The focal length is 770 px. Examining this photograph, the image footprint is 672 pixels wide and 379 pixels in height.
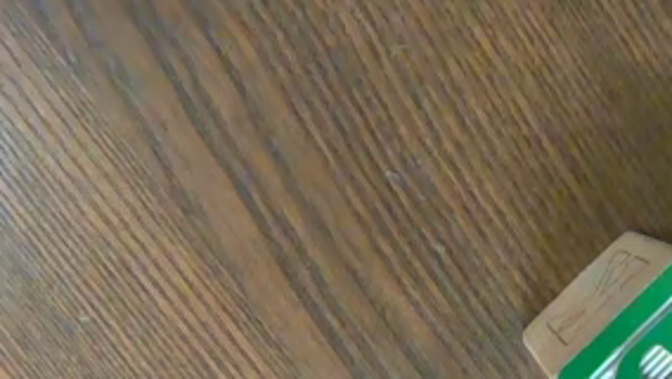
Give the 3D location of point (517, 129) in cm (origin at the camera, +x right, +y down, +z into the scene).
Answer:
(3.6, -1.2, 15.5)

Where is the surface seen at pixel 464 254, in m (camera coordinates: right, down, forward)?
(0.026, 0.013, 0.156)

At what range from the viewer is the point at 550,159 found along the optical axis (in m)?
0.155

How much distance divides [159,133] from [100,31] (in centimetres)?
2.4

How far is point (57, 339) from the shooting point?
0.160 metres

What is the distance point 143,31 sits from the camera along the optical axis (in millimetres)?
157

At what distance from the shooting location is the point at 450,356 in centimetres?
15.7

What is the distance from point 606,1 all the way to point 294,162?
69 millimetres

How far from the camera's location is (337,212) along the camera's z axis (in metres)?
0.157

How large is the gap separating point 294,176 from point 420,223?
2.7cm

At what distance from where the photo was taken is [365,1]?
0.155m

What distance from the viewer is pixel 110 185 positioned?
0.520 ft

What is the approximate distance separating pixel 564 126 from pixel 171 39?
0.081 m

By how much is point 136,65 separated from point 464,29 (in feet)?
0.218

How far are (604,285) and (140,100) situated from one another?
0.097 meters

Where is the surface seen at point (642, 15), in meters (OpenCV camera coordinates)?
(0.060, -0.034, 0.153)

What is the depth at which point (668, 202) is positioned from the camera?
15.4cm

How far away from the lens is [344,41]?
6.12 inches
